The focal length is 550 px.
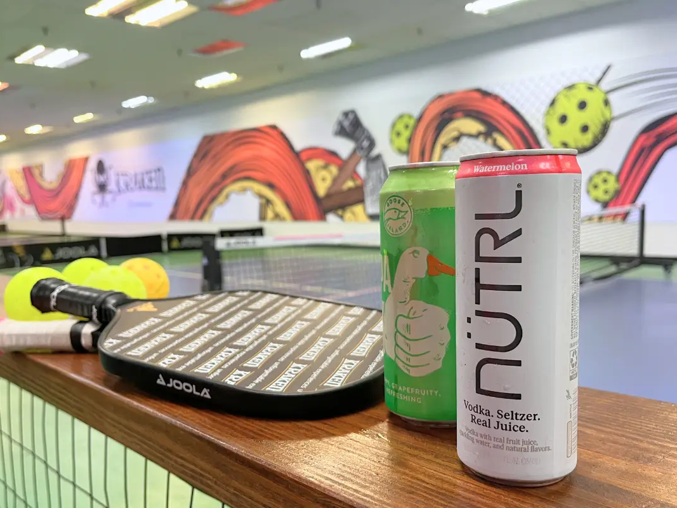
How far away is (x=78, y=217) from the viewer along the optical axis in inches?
690

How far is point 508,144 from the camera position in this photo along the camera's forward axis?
7717 mm

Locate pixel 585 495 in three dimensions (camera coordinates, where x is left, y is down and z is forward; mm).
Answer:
(-186, 182, 412)

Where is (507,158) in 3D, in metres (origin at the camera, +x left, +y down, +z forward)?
(-0.12, -0.07, 0.40)

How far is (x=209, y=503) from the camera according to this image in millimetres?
575

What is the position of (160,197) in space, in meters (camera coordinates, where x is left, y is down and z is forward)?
(4.64, -1.48, 14.19)

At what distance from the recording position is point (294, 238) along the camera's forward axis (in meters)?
2.89

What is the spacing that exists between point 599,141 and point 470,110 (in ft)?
6.27

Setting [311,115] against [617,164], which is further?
[311,115]

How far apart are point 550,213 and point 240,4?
663 centimetres

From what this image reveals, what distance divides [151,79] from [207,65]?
145 cm

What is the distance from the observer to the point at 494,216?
1.30 ft

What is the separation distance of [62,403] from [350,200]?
9.29 metres

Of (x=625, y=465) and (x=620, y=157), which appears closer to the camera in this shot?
(x=625, y=465)

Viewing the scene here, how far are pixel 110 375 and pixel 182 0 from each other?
6.35 metres

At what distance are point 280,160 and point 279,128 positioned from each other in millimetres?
653

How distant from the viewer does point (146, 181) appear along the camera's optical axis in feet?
48.0

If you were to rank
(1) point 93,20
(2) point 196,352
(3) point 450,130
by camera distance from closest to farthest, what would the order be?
1. (2) point 196,352
2. (1) point 93,20
3. (3) point 450,130

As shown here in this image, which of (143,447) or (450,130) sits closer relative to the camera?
(143,447)

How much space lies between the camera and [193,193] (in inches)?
520

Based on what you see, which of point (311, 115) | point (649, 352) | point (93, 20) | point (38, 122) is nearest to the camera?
point (649, 352)

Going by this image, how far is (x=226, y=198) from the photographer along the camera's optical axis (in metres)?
12.4

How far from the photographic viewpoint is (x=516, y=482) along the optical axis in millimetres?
417
